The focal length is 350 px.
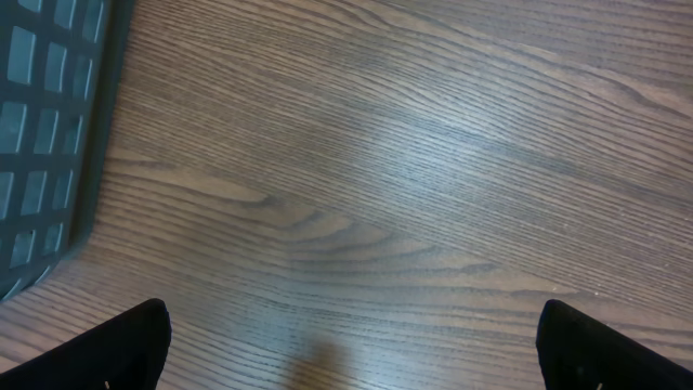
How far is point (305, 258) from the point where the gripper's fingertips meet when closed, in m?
0.182

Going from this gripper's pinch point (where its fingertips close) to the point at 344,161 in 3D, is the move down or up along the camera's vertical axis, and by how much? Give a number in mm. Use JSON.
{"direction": "up", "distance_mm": 60}

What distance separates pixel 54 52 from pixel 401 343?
0.977 feet

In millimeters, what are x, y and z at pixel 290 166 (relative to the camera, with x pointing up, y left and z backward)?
(23, 44, -269)

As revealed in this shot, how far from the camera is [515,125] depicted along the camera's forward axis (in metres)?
0.263

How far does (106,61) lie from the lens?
25.1 centimetres

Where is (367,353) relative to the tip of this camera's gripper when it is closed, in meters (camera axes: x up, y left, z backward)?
(-0.091, -0.016, -0.183)

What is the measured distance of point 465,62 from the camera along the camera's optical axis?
0.855 feet

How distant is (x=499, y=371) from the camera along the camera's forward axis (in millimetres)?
277

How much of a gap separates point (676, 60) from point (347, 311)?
309 millimetres

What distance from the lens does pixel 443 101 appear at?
0.863 feet

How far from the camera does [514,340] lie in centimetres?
27.4

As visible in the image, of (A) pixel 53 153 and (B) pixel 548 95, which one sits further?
(B) pixel 548 95

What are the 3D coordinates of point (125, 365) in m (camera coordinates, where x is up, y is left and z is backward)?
(-0.038, 0.051, -0.079)

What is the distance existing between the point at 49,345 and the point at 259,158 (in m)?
0.234

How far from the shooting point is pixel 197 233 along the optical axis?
275 millimetres

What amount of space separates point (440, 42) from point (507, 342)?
9.32 inches

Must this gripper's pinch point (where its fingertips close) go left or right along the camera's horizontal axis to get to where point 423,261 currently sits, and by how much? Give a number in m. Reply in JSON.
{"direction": "right", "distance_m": 0.059}

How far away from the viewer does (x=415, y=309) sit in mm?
274

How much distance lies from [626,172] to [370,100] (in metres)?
0.201

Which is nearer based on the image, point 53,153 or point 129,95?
point 53,153

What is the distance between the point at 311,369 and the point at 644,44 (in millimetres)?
353

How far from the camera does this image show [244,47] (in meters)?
0.264

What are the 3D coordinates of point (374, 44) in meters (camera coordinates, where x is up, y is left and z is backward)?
(0.113, -0.019, -0.261)

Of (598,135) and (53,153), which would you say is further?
(598,135)
